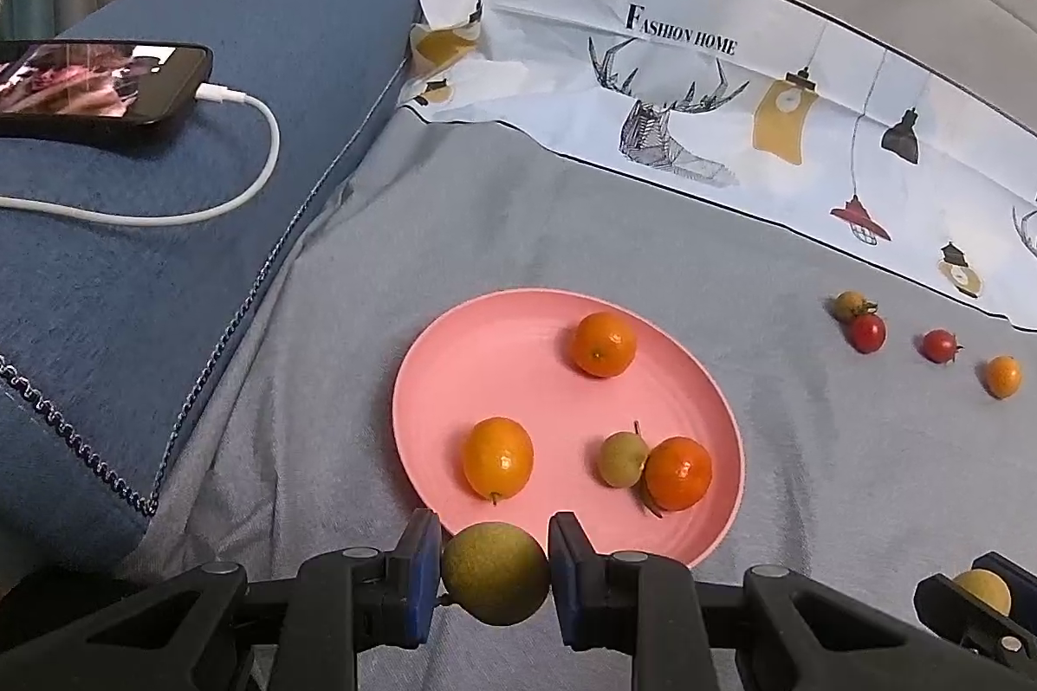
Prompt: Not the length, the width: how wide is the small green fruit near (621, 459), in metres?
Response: About 0.029 metres, judging by the image.

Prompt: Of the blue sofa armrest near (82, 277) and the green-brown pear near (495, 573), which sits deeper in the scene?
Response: The blue sofa armrest is the more distant one.

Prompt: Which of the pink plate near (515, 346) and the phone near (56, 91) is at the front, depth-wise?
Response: The phone is in front.

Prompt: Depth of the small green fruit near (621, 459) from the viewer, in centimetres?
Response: It's roughly 33.2 centimetres from the lens.

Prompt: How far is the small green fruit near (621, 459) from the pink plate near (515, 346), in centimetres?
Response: roughly 9.8 centimetres

